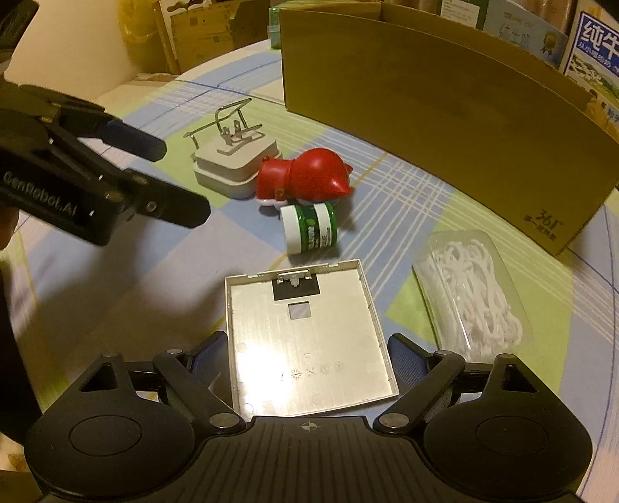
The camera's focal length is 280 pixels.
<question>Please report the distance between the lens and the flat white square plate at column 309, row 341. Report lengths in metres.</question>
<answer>Approx. 0.145 m</answer>
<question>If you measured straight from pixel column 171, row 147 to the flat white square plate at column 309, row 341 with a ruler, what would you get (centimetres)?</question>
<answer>Approx. 26.0 cm</answer>
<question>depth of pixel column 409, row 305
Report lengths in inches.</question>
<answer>Approx. 6.9 in</answer>
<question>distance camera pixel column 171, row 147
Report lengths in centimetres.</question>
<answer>Approx. 27.2 cm</answer>
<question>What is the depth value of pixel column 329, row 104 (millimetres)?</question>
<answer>Approx. 262 mm</answer>
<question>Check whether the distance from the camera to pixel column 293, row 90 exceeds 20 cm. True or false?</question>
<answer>True</answer>
